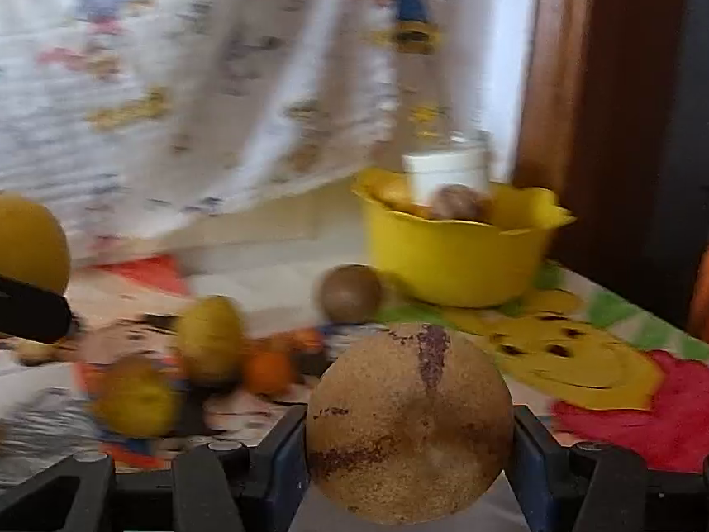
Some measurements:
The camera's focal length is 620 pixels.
Q: If the yellow plastic bowl at (445, 263) had to go to where the large brownish-yellow pear-shaped fruit at (409, 423) is, what would the move be in the camera's left/right, up/down and forward/back directions? (Unit: millimeters)
A: left by 32 mm, down by 34 mm and back by 432 mm
Q: Is the large brownish-yellow pear-shaped fruit at (409, 423) too big across to fit between gripper fingers set to 71 mm? (yes/no)
A: no
